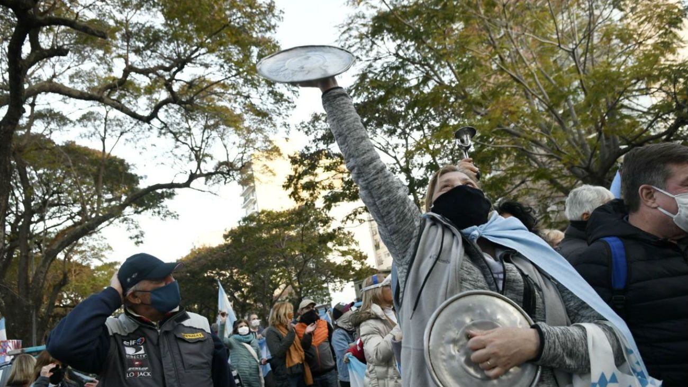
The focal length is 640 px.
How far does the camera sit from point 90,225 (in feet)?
59.1

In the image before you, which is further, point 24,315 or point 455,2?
point 24,315

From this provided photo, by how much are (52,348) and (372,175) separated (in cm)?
182

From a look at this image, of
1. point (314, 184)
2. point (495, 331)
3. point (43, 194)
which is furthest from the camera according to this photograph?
point (43, 194)

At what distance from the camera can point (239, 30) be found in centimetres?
1539

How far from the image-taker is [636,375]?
6.16ft

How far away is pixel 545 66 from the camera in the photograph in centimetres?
1374

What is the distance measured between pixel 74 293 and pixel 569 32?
29285mm

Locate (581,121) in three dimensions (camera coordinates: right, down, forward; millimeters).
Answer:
(4258, -1293, 11422)

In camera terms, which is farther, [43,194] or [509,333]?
[43,194]

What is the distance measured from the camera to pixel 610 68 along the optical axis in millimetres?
11516

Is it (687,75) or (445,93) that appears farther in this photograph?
(445,93)

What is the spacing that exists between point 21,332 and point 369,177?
17.7m

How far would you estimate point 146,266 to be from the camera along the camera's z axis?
3.18m

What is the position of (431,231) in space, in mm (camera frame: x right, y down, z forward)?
(268, 116, 1963)

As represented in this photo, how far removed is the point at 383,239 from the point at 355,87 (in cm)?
1302

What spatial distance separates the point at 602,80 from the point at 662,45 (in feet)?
5.72

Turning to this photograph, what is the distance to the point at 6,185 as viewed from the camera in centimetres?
1314

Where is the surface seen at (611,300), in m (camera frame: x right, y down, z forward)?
(0.97, 0.39, 2.32)

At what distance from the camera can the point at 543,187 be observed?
52.8 feet

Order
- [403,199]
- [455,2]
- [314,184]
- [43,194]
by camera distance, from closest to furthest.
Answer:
[403,199] < [455,2] < [314,184] < [43,194]

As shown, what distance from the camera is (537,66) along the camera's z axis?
1312 centimetres

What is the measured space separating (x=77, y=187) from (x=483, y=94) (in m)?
15.3
